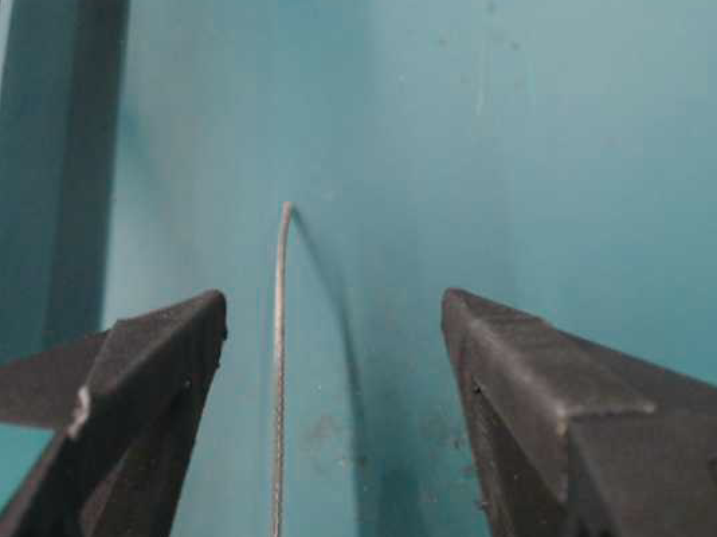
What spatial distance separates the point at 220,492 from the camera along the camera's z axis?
0.197 m

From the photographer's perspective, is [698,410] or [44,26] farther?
[44,26]

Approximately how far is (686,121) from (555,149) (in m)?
0.035

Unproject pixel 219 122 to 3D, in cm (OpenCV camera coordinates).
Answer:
(-3.7, -3.9, 23.1)

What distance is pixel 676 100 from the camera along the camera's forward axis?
22.8cm

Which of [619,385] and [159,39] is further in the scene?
[159,39]

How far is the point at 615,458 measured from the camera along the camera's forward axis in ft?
0.259

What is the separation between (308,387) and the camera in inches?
8.08

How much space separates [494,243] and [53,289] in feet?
0.362

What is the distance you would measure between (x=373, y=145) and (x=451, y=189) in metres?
0.024

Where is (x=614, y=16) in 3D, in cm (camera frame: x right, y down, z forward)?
(6.9, -6.8, 23.8)

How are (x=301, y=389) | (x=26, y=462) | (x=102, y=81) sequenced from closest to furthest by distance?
(x=26, y=462)
(x=301, y=389)
(x=102, y=81)

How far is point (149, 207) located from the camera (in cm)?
22.3

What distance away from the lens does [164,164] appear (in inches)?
8.94

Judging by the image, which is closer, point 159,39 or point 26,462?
point 26,462

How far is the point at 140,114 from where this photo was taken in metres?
0.233

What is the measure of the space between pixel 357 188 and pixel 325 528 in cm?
8.4

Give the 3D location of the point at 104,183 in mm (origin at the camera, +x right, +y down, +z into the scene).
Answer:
(-66, -22, 226)

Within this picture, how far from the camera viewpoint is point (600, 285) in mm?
211

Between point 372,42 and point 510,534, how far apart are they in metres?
0.153

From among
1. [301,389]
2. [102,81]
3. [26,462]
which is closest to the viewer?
[26,462]

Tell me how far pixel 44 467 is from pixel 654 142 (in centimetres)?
18.8

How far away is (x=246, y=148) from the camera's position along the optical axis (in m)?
0.228
